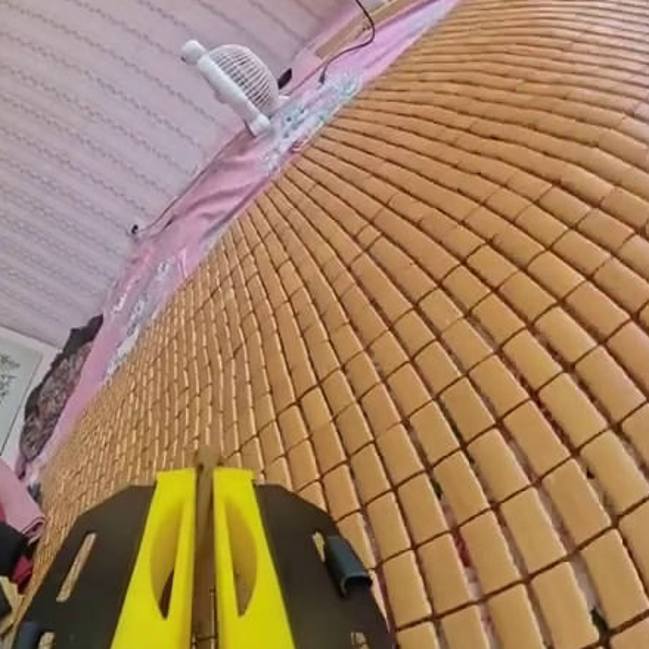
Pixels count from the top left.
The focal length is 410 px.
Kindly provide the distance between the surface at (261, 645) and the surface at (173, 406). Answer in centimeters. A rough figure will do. Around 50 centimeters.
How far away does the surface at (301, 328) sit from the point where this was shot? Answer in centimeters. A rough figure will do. Around 40 centimeters.
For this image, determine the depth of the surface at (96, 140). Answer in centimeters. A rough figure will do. Around 152 centimeters.
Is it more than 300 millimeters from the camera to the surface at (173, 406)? Yes.
